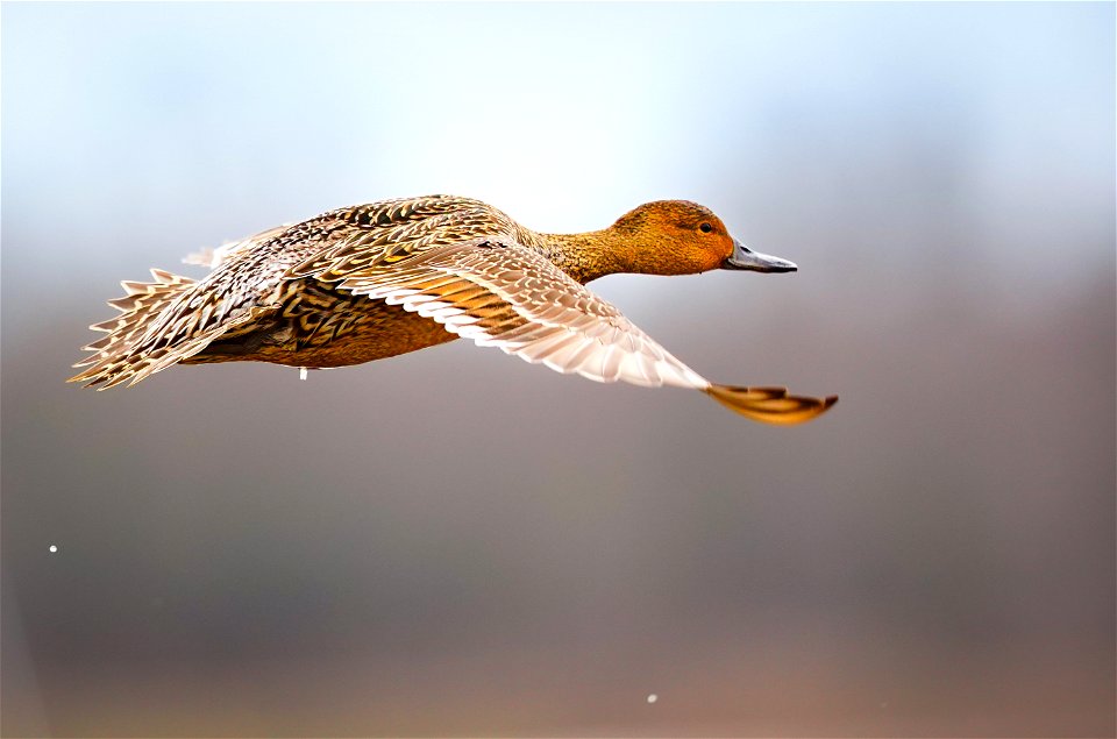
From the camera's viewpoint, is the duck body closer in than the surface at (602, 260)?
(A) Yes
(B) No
(A) Yes
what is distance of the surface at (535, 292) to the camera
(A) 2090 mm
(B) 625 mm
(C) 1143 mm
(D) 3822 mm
(C) 1143 mm
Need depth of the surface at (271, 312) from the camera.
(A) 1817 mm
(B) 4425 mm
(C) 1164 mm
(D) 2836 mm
(C) 1164 mm
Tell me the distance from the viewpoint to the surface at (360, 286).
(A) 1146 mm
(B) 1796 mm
(A) 1146 mm
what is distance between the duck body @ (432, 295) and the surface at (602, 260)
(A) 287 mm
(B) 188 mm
(A) 287 mm
